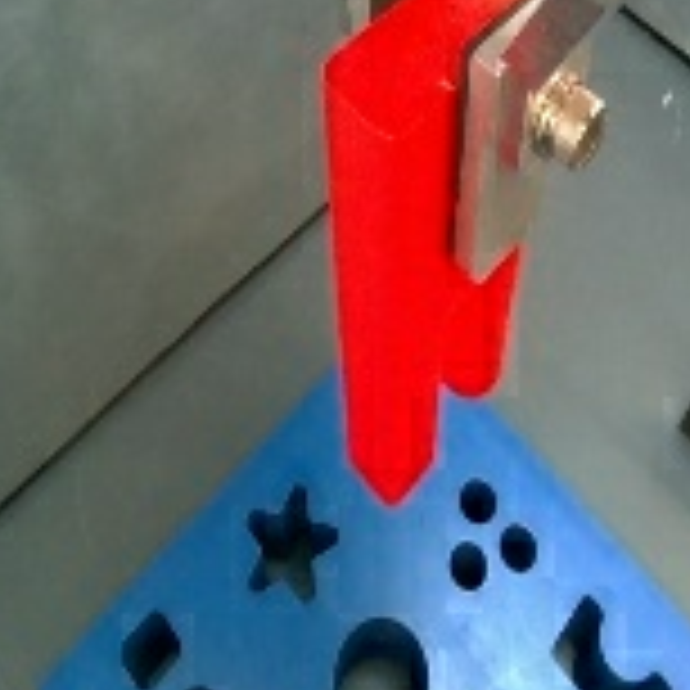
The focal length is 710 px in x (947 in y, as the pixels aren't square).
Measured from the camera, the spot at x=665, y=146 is 0.528 meters away.
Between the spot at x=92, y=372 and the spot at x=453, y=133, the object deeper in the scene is the spot at x=92, y=372.
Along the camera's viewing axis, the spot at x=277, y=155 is 0.472 meters out.
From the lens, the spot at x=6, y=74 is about 0.374 meters away.
